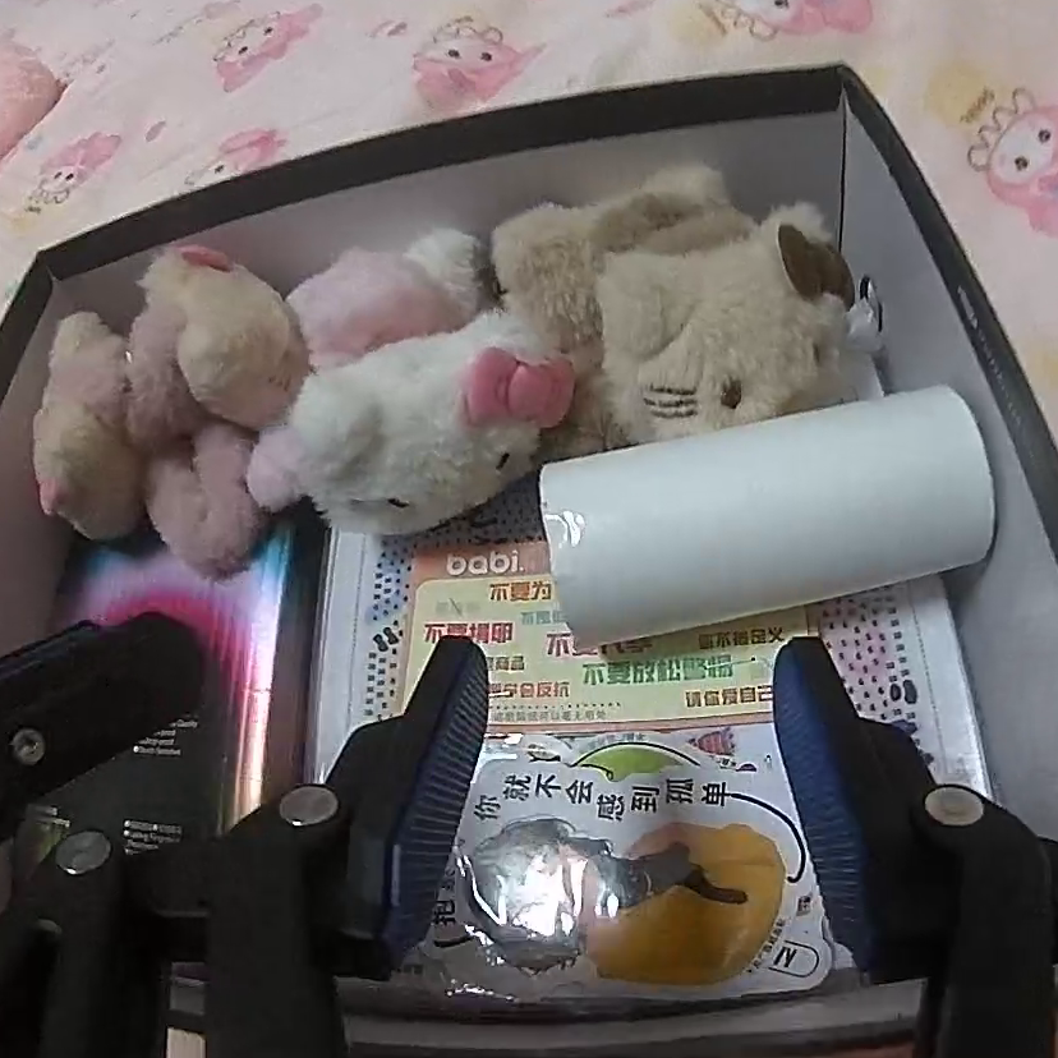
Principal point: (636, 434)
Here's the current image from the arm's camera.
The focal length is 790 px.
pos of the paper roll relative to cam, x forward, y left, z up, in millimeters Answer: (166, -30, -13)
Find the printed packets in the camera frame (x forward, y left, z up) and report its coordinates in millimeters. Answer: (170, -3, -82)
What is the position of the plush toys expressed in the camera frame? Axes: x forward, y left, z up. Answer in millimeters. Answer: (185, 46, 13)
